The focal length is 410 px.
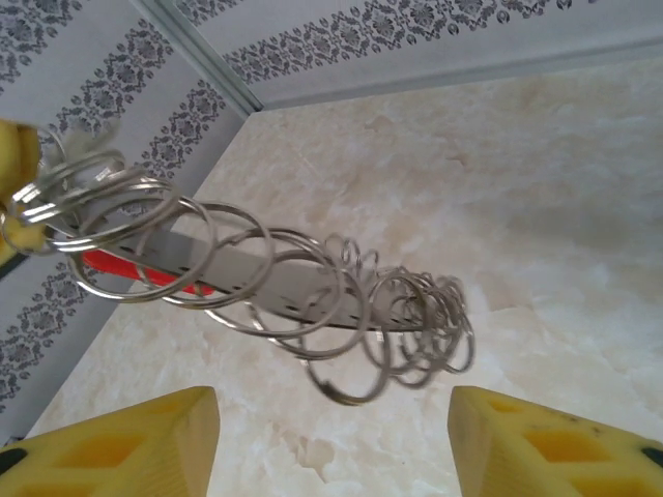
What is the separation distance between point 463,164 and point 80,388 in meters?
0.636

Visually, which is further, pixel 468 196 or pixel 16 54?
pixel 16 54

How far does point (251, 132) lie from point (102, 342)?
1.469 ft

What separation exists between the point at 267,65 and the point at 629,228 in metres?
0.623

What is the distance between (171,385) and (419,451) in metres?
0.330

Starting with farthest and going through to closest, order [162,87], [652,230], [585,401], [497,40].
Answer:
[162,87], [497,40], [652,230], [585,401]

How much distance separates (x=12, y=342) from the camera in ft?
2.121

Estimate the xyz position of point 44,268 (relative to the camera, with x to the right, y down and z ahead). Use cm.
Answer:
(-47.0, 2.6, 65.9)

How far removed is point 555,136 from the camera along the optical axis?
0.364 metres

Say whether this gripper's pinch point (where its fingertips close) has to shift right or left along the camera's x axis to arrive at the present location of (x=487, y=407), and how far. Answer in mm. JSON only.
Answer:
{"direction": "right", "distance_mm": 29}

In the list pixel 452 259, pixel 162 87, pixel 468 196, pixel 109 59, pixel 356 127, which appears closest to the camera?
pixel 452 259

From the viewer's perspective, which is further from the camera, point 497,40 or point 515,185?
point 497,40

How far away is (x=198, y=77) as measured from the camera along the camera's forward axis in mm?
778

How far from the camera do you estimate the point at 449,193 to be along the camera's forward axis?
402 mm

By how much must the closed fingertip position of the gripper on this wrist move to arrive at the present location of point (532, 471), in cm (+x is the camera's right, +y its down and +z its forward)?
(2.8, -0.4, -3.5)

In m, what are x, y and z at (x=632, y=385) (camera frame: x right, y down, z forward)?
(0.178, 0.079, 0.239)

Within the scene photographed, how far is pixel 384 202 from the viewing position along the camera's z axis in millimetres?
448

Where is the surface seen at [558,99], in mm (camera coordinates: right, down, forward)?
(216, -146, 384)

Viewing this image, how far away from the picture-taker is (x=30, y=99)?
612 millimetres

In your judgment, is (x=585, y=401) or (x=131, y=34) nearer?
(x=585, y=401)

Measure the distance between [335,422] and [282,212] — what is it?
30.1cm

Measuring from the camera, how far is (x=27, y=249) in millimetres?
114

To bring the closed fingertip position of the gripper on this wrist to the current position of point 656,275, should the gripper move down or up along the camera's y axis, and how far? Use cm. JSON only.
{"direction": "up", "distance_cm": 2.0}

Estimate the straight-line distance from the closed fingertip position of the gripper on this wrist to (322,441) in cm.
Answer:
27.1

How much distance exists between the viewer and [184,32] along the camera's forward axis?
72.9 centimetres

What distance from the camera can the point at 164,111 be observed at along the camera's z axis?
0.748m

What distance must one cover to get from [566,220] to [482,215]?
0.225 feet
